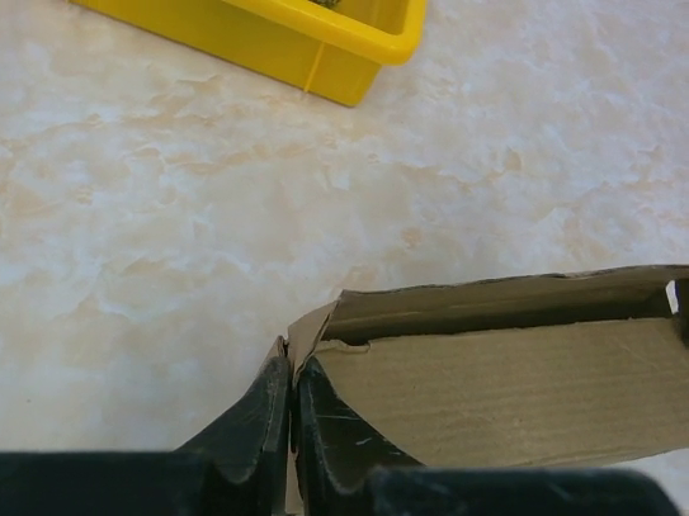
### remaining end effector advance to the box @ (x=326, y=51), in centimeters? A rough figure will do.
Roughly 21 centimeters.

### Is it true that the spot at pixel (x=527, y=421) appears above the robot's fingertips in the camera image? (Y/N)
N.

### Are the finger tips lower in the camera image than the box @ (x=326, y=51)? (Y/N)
Y.

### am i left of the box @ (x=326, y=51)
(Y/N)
Y.

